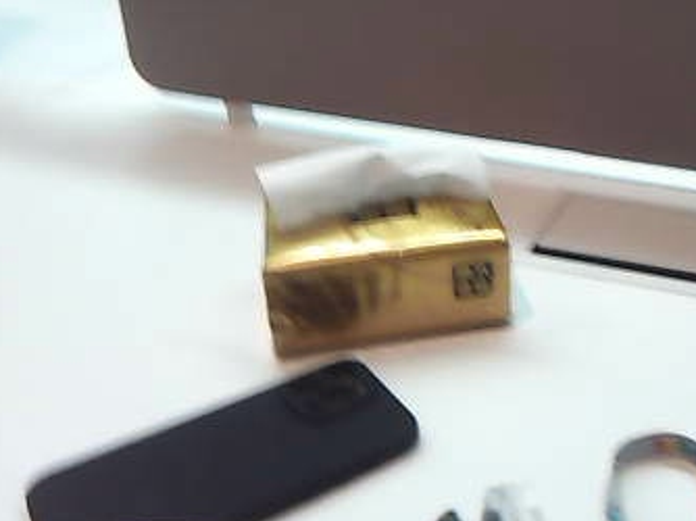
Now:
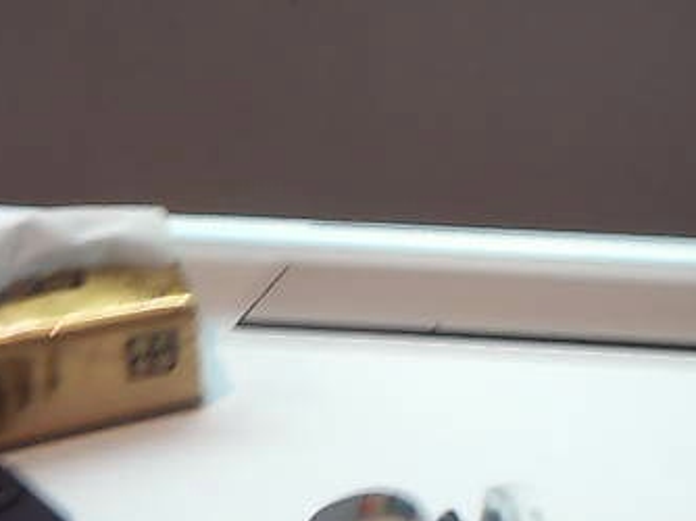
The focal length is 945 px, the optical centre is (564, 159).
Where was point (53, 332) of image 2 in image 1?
[398, 254]
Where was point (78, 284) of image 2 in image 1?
[412, 211]
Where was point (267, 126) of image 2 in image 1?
[560, 66]
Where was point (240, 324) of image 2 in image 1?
[535, 250]
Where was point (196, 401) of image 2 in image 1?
[505, 321]
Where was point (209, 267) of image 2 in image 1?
[501, 191]
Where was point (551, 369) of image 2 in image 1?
out of view
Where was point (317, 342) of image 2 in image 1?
[603, 277]
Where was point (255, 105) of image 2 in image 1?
[551, 46]
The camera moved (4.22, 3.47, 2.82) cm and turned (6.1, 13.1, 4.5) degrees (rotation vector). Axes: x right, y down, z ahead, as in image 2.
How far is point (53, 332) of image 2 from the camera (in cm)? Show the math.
In image 1: (398, 254)
Lens distortion: small
Corrected for the turn = (398, 254) rotated by (-6.1, -13.1, -4.5) degrees = (169, 391)
Disparity in x = 169 - 53 = 116 px
Pixels from centre = 169 - 564 = -395 px
Depth = (focal length * move right - pixels from centre * move ahead) / disparity = (945 * 4.22 - (-395) * 2.82) / 116 = (3987.9 - (-1113.9)) / 116 = 5101.8 / 116 = 44.0 cm
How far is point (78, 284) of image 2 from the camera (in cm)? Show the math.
In image 1: (412, 211)
Lens distortion: small
Corrected for the turn = (412, 211) rotated by (-6.1, -13.1, -4.5) degrees = (183, 342)
Disparity in x = 183 - 78 = 105 px
Pixels from centre = 183 - 564 = -381 px
Depth = (focal length * move right - pixels from centre * move ahead) / disparity = (945 * 4.22 - (-381) * 2.82) / 105 = (3987.9 - (-1074.42)) / 105 = 5062.32 / 105 = 48.2 cm
